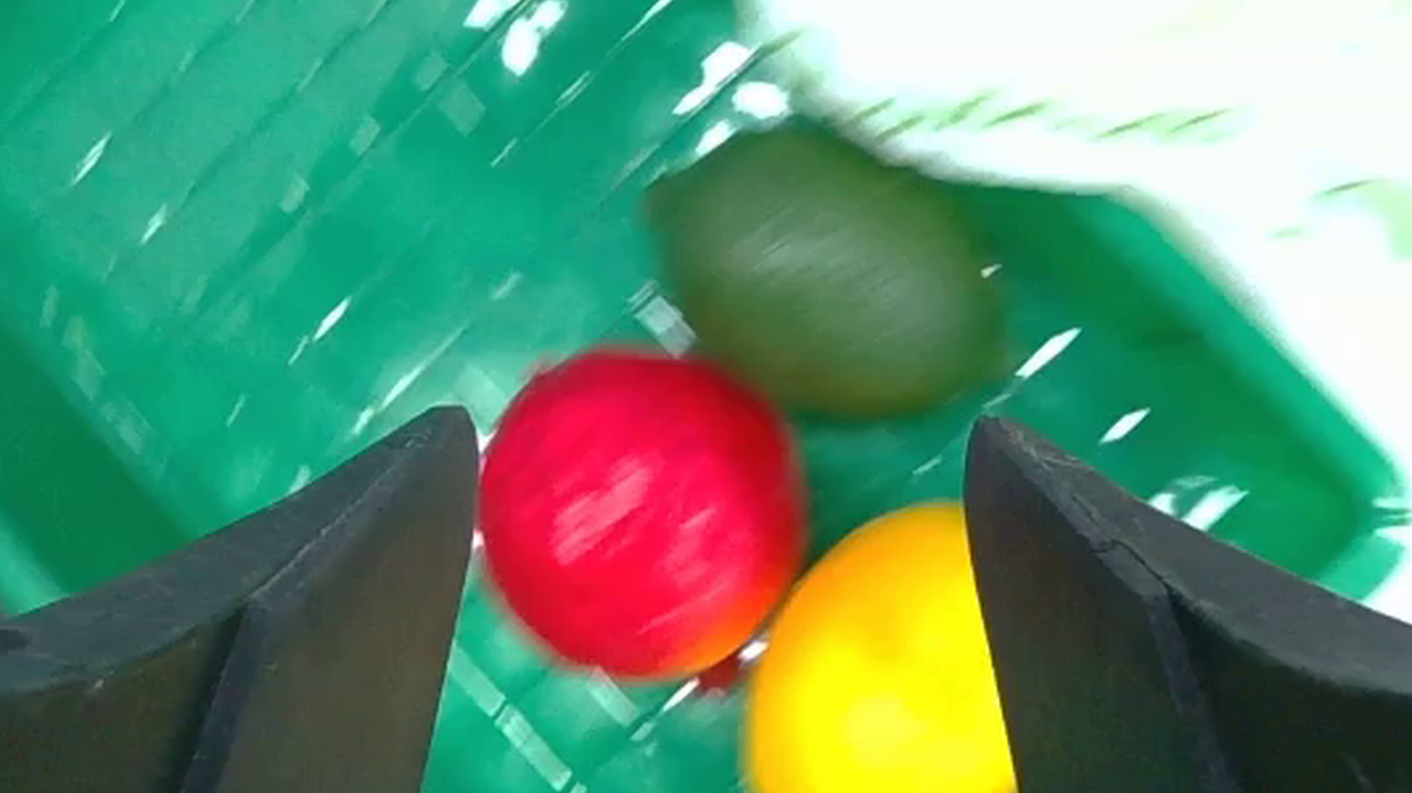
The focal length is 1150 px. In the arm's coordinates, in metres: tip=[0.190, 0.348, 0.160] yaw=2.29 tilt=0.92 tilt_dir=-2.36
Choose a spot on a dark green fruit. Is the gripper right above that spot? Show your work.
Dark green fruit: pixel (826, 270)
Spot straight below the gripper: (765, 396)
Error right in the picture ≈ 0.014 m
Error up in the picture ≈ 0.029 m
Picture right, in the arm's axes = (cos(yaw), sin(yaw)) = (cos(2.29), sin(2.29)) = (-0.659, 0.752)
Picture up, in the arm's axes = (-sin(yaw), cos(yaw)) = (-0.752, -0.659)
Move = error right * picture right + error up * picture up = 0.014 * (-0.659, 0.752) + 0.029 * (-0.752, -0.659) = (-0.031, -0.009) m
Target = tip + move = (0.190, 0.348) + (-0.031, -0.009) = (0.159, 0.339) m
Distance to move = sqrt((-0.031)^2 + (-0.009)^2) = 0.032 m
Lined up (within 0.02 m)? 0.032 >= 0.02, so no
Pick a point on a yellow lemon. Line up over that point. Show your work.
Yellow lemon: pixel (879, 680)
Spot straight below the gripper: (765, 396)
Error right in the picture ≈ 0.025 m
Error up in the picture ≈ -0.059 m
Picture right, in the arm's axes = (cos(yaw), sin(yaw)) = (cos(2.29), sin(2.29)) = (-0.659, 0.752)
Picture up, in the arm's axes = (-sin(yaw), cos(yaw)) = (-0.752, -0.659)
Move = error right * picture right + error up * picture up = 0.025 * (-0.659, 0.752) + (-0.059) * (-0.752, -0.659) = (0.028, 0.058) m
Target = tip + move = (0.190, 0.348) + (0.028, 0.058) = (0.218, 0.406) m
Distance to move = sqrt(0.028^2 + 0.058^2) = 0.064 m
Lined up before the move (within 0.02 m)? 0.064 >= 0.02, so no
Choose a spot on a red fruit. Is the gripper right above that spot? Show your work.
Red fruit: pixel (643, 514)
Spot straight below the gripper: (765, 396)
Error right in the picture ≈ -0.025 m
Error up in the picture ≈ -0.024 m
Picture right, in the arm's axes = (cos(yaw), sin(yaw)) = (cos(2.29), sin(2.29)) = (-0.659, 0.752)
Picture up, in the arm's axes = (-sin(yaw), cos(yaw)) = (-0.752, -0.659)
Move = error right * picture right + error up * picture up = -0.025 * (-0.659, 0.752) + (-0.024) * (-0.752, -0.659) = (0.035, -0.003) m
Target = tip + move = (0.190, 0.348) + (0.035, -0.003) = (0.225, 0.345) m
Distance to move = sqrt(0.035^2 + (-0.003)^2) = 0.035 m
Lined up (within 0.02 m)? 0.035 >= 0.02, so no
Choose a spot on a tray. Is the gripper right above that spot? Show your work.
Tray: pixel (236, 109)
Spot straight below the gripper: (765, 396)
Error right in the picture ≈ -0.152 m
Error up in the picture ≈ 0.079 m
Picture right, in the arm's axes = (cos(yaw), sin(yaw)) = (cos(2.29), sin(2.29)) = (-0.659, 0.752)
Picture up, in the arm's axes = (-sin(yaw), cos(yaw)) = (-0.752, -0.659)
Move = error right * picture right + error up * picture up = -0.152 * (-0.659, 0.752) + 0.079 * (-0.752, -0.659) = (0.041, -0.166) m
Target = tip + move = (0.190, 0.348) + (0.041, -0.166) = (0.231, 0.182) m
Distance to move = sqrt(0.041^2 + (-0.166)^2) = 0.171 m
Lined up (within 0.02 m)? 0.171 >= 0.02, so no
